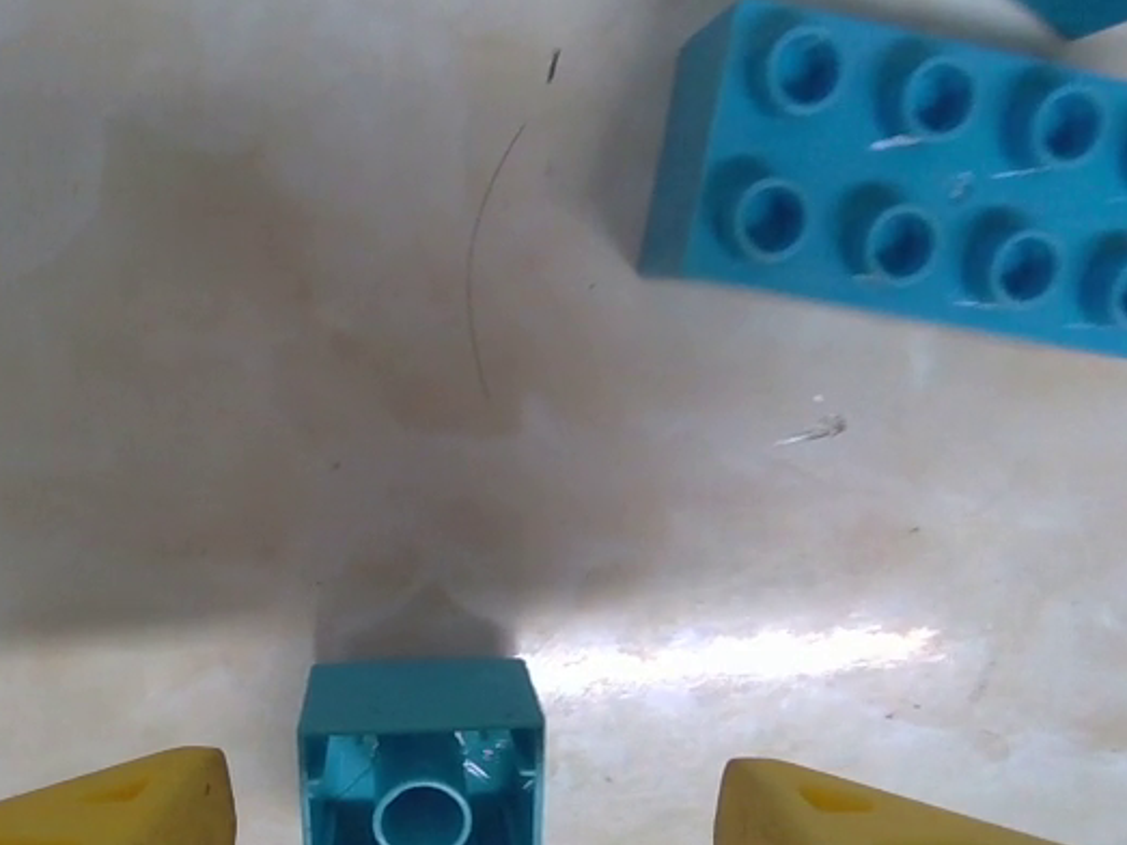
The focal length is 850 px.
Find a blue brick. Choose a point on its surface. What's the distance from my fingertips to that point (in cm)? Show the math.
Where the fingertips would meet: at (477, 795), depth ≈ 9.4 cm
Blue brick: at (860, 164), depth ≈ 9.9 cm
Ahead = object depth − fingertip depth = 9.9 − 9.4 = 0.5 cm
Right of the fingertips ≈ 4.5 cm
Down from the fingertips ≈ -7.2 cm
Distance = √(ahead² + right² + down²) = √(0.5² + 4.5² + (-7.2)²) = 8.5 cm
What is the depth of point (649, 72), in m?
0.11
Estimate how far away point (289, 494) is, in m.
0.12
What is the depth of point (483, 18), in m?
0.11
